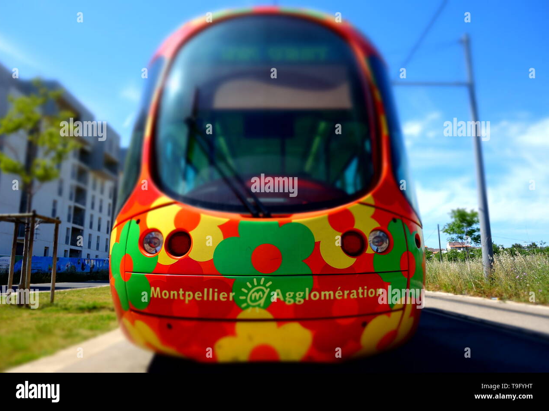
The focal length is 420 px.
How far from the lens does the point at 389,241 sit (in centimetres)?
281

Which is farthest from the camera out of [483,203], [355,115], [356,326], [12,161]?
[483,203]

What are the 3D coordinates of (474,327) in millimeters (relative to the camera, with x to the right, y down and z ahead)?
(2611, 1595, 5474)

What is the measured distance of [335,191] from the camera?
2938 millimetres

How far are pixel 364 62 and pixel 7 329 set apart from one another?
5.00m

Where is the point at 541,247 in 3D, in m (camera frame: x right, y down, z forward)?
(7.41, 1.16, 11.60)

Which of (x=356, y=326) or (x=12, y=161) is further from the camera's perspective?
(x=12, y=161)

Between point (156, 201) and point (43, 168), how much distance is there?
439 centimetres

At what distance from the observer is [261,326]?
2.55 meters

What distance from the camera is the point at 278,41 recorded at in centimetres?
317

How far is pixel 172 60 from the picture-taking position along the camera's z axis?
3.25 metres

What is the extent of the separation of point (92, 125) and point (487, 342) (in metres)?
5.23

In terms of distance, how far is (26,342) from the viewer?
415 centimetres

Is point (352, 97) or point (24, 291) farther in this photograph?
point (24, 291)

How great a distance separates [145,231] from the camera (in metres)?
2.78

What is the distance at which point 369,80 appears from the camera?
127 inches

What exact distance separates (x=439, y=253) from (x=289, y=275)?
55.0ft

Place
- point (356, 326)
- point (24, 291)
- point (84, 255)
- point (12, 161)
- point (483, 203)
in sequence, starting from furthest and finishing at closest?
point (84, 255) > point (483, 203) > point (24, 291) > point (12, 161) > point (356, 326)

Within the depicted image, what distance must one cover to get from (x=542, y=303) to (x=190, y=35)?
803 centimetres

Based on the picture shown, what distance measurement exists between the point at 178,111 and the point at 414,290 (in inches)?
83.9

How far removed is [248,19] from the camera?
3271 mm

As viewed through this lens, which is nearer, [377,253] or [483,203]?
[377,253]

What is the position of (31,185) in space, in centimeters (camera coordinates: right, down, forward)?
(-368, -31, 635)
